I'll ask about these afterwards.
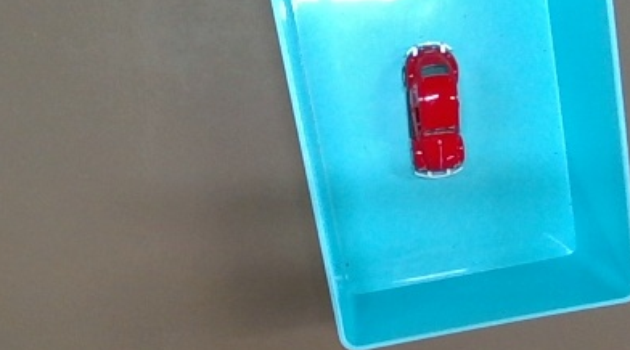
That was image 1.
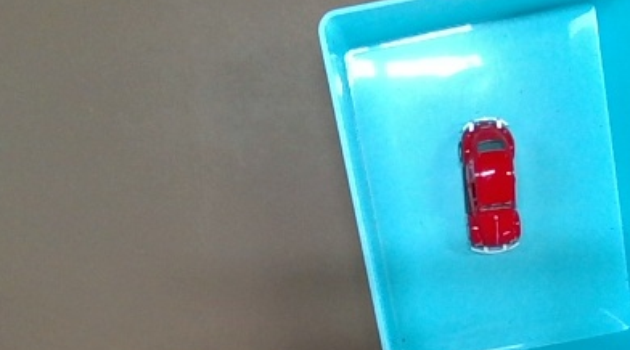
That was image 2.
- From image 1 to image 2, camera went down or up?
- Up
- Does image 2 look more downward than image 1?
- No
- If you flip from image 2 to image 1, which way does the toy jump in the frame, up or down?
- Up
